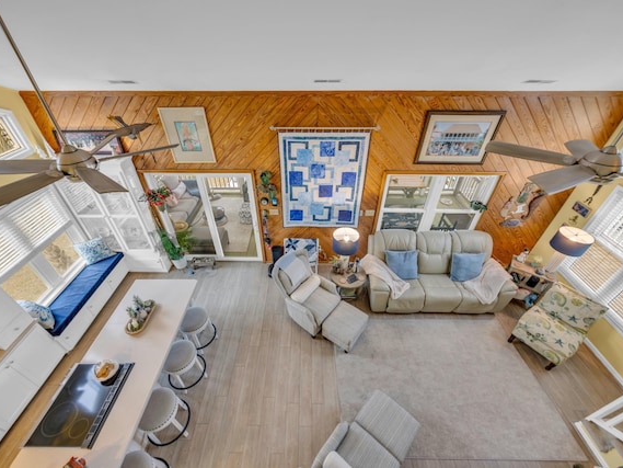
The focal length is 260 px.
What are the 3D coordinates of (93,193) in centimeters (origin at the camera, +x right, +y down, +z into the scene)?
(-375, -70, 435)

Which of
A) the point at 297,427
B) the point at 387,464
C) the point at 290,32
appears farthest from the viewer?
the point at 297,427

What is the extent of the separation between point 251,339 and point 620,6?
15.0 ft

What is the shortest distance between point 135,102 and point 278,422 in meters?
4.73

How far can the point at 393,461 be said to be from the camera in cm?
255

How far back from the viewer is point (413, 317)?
441cm

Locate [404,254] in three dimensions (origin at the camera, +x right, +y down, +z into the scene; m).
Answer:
(1.51, 0.34, 4.39)

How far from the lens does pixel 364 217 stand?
486 cm

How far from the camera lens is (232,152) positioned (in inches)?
164

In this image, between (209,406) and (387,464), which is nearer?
(387,464)

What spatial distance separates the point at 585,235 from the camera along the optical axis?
3904 millimetres

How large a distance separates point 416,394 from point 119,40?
467 cm

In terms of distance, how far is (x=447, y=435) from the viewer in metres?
3.11

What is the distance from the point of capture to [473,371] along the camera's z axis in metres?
3.71

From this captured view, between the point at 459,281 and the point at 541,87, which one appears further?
the point at 459,281

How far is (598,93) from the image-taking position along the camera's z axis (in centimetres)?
365

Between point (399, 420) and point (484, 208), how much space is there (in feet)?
11.7

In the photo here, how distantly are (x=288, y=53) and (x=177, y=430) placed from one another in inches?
162

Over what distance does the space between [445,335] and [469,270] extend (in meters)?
1.12

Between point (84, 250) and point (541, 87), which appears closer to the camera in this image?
point (541, 87)

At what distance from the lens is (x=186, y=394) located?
11.0 ft

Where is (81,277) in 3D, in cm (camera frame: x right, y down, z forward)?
(-385, 73, 422)

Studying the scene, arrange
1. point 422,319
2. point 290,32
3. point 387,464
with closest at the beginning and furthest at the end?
point 290,32 < point 387,464 < point 422,319
